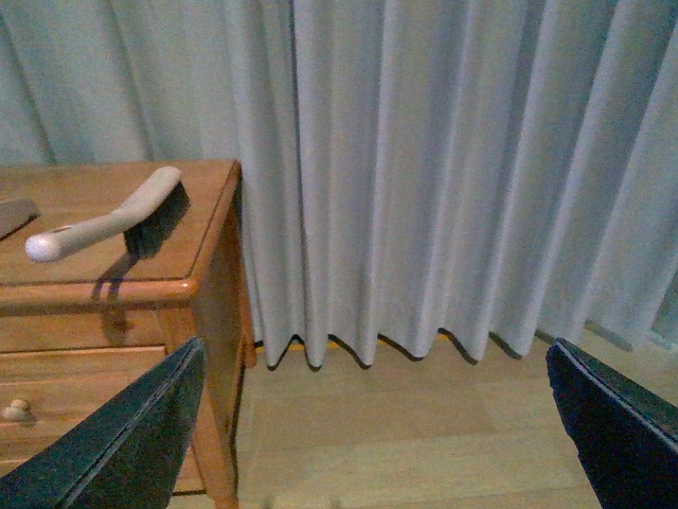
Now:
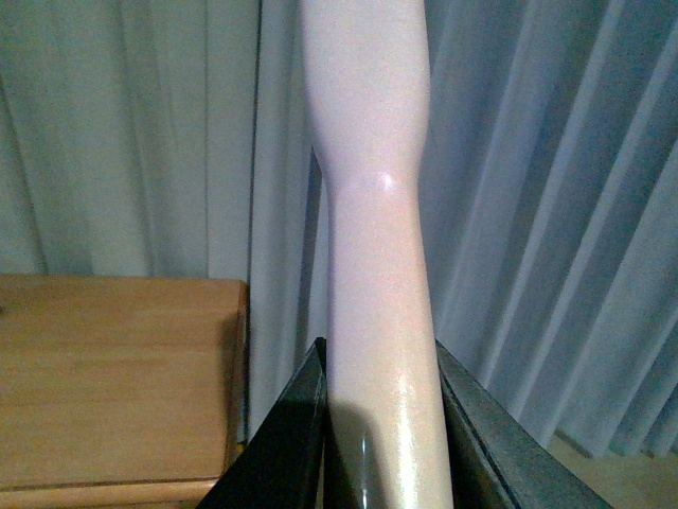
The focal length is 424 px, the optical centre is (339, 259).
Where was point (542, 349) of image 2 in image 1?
[561, 219]
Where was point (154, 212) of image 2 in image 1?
[141, 90]
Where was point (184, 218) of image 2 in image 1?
[172, 95]
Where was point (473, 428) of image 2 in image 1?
on the gripper
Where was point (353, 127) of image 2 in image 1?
out of view
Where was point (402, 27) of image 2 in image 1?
out of view
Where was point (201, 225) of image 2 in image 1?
[189, 100]
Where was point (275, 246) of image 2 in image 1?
[262, 115]
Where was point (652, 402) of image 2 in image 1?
out of view
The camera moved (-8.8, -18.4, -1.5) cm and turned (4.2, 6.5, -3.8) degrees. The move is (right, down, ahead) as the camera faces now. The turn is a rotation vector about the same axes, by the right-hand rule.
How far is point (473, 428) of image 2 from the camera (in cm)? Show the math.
In image 1: it moves with the camera, so can't triangulate
Depth ≈ 6.9 cm
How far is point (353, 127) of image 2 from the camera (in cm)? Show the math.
In image 1: out of view, so can't triangulate
Depth ≈ 10.1 cm
